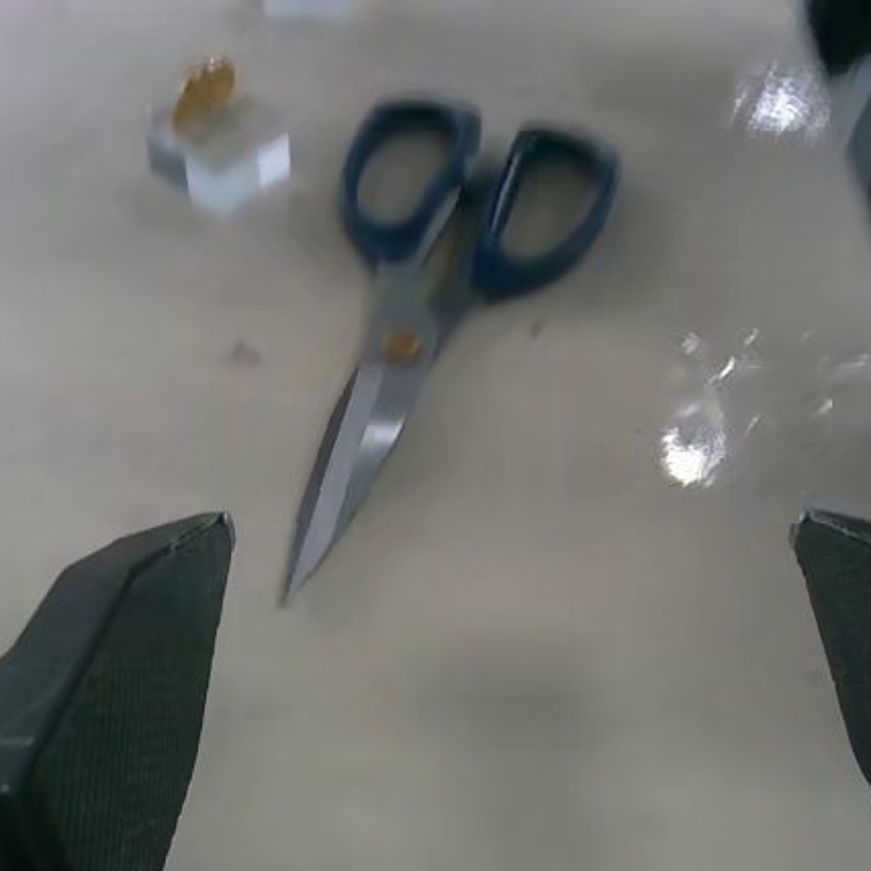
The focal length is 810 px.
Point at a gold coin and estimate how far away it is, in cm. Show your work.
Pixel: (209, 82)
Edge pixels: (172, 123), (230, 65)
Span in the image = √((230 - 172)² + (123 - 65)²) = 82 px
Physical span ≈ 2.3 cm
Distance = focal length × physical span / span in the image = 810 × 2.3 / 82 = 22.7 cm
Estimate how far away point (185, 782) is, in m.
0.083
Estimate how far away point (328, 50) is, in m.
0.274
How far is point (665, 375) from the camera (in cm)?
19.3
